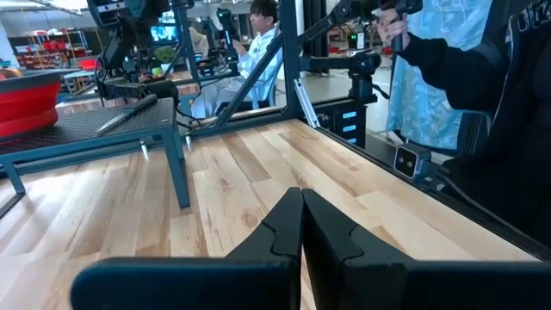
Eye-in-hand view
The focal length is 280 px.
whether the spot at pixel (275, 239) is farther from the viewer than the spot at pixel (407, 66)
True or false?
False
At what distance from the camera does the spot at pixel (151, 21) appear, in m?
0.54 metres
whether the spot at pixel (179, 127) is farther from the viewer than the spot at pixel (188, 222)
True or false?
True
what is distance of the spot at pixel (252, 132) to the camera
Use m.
0.75 metres
